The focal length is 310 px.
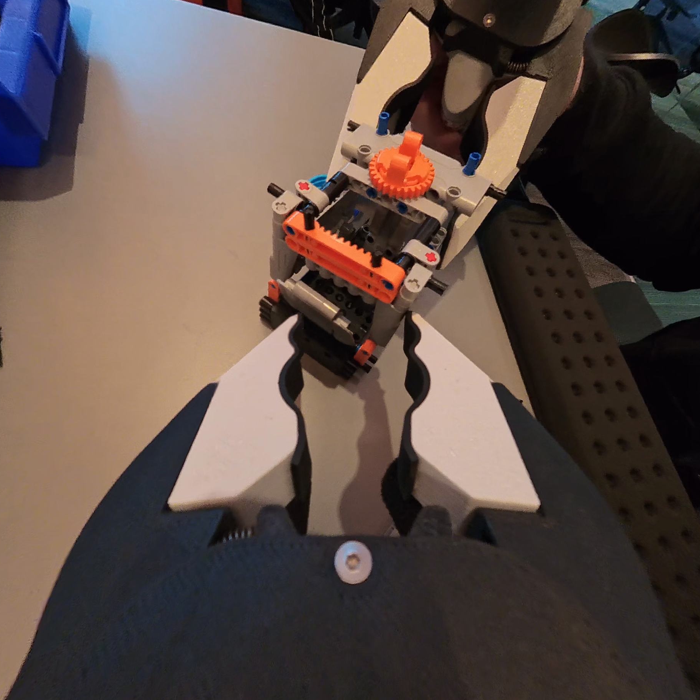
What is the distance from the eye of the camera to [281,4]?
162.2 cm

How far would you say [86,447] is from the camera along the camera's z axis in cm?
16.1

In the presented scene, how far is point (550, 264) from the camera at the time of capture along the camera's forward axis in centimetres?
27.9

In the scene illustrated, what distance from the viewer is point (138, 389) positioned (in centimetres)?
17.7

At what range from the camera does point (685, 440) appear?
24.8 centimetres

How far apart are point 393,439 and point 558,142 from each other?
28.5 cm

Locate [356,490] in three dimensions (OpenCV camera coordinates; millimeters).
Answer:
(4, 85, 187)

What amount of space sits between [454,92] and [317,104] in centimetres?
17.8

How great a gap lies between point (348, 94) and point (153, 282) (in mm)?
289

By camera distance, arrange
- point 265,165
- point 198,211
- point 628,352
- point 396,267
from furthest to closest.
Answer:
1. point 628,352
2. point 265,165
3. point 198,211
4. point 396,267

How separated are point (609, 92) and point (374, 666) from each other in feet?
1.218

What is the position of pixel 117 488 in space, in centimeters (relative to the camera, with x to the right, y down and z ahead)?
(-4.8, 2.9, 6.5)

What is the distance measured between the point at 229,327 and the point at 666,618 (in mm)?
324

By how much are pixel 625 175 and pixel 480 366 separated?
0.225 metres

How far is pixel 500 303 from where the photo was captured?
0.884ft

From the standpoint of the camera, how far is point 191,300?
0.203 m

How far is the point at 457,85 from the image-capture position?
0.182 meters

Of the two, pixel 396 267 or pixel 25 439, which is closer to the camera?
pixel 396 267

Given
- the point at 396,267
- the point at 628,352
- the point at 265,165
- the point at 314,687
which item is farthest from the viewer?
the point at 628,352

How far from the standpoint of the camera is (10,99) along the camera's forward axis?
0.165m

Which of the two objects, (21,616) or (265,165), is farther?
(265,165)

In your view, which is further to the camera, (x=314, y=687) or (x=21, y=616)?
(x=21, y=616)

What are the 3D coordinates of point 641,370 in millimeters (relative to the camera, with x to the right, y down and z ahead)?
(294, 21, 304)
